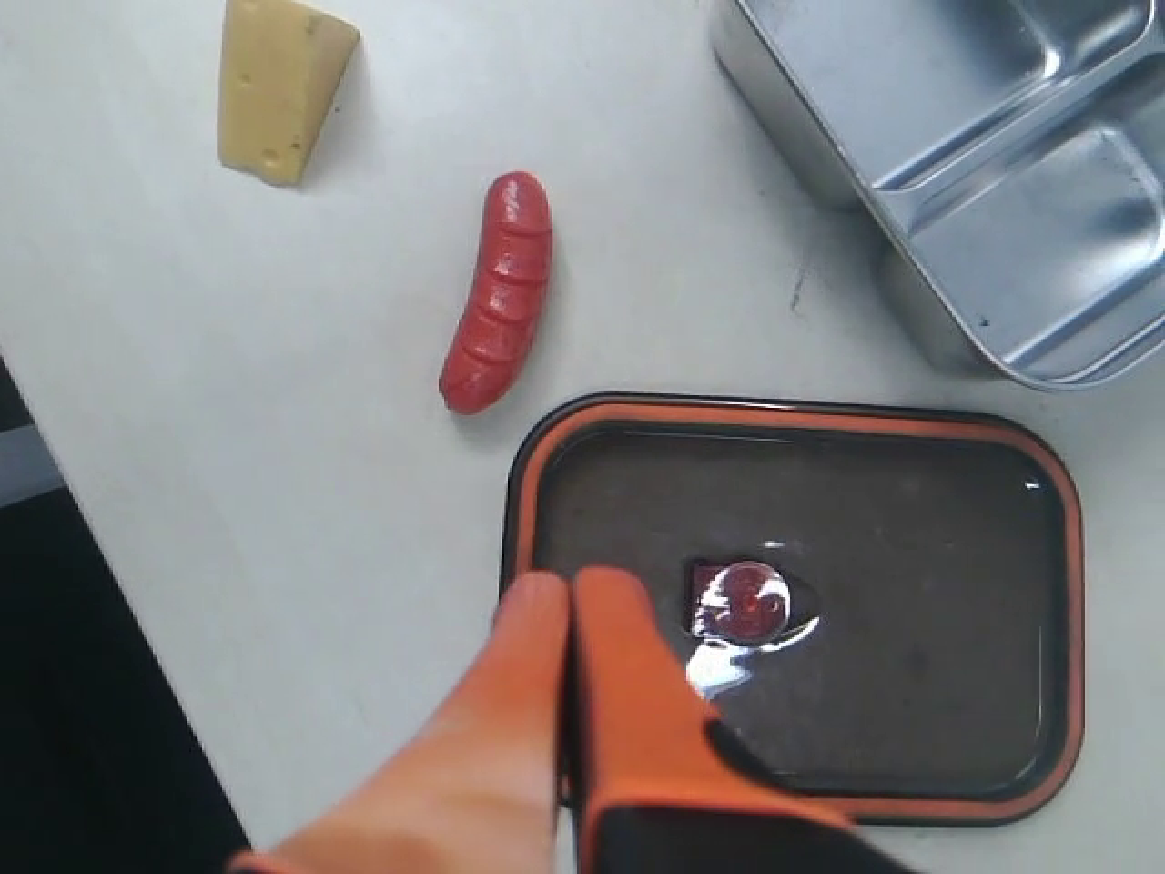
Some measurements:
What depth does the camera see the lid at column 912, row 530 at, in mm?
356 millimetres
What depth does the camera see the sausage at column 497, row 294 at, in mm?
331 millimetres
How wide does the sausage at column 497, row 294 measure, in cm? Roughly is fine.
3 centimetres
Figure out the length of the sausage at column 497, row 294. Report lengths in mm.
93 millimetres
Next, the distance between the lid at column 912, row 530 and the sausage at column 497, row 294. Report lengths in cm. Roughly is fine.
19 centimetres
